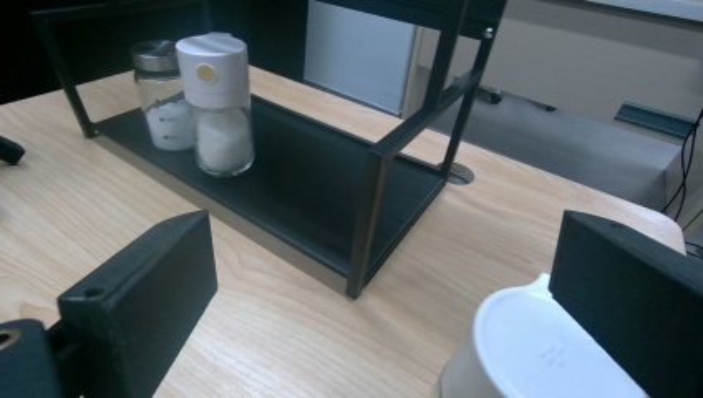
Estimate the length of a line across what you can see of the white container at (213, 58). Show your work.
Real size ≈ 4.3 cm
Opposite edges: (190, 108), (249, 101)
Size in the image = √((249 - 190)² + (108 - 101)²) = 59 px
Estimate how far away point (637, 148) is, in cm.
191.9
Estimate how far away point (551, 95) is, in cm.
129.3
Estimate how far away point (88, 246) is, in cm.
27.2
